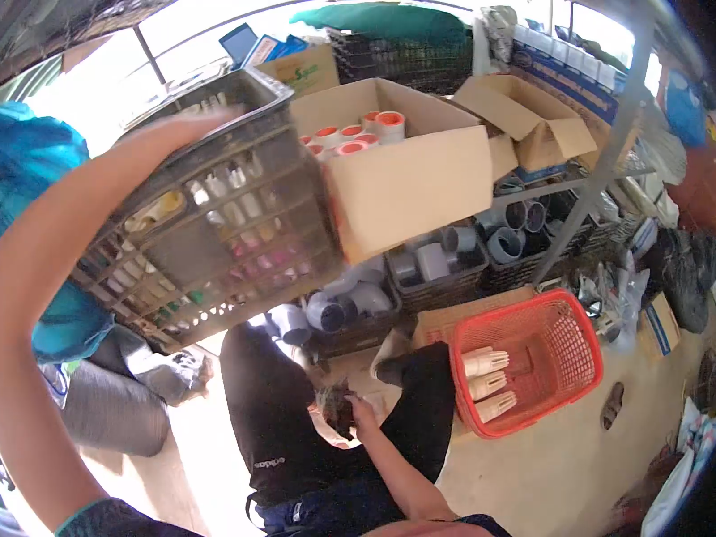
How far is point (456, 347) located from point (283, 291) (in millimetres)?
440

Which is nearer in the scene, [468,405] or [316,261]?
[316,261]

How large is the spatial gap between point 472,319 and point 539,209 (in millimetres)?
629

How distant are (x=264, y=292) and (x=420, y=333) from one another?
62.7 centimetres

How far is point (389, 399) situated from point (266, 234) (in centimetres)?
95.7

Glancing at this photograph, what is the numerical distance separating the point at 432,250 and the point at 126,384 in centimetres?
150.1

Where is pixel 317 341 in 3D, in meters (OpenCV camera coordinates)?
(-0.137, 0.249, 0.915)

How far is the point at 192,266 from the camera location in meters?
0.294

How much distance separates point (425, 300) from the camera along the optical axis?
982mm

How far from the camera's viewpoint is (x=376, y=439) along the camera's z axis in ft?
1.651

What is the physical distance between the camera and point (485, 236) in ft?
3.087

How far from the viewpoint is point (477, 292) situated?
955mm

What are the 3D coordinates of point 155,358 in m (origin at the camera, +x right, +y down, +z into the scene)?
(-0.987, 0.453, 1.044)

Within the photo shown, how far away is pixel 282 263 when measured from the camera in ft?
1.196

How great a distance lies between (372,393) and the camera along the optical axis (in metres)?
1.065

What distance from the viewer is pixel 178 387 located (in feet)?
3.454

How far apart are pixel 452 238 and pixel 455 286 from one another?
172 mm

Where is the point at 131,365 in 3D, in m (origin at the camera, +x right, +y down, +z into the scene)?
(-1.112, 0.496, 0.974)

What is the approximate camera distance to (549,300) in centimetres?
67.7
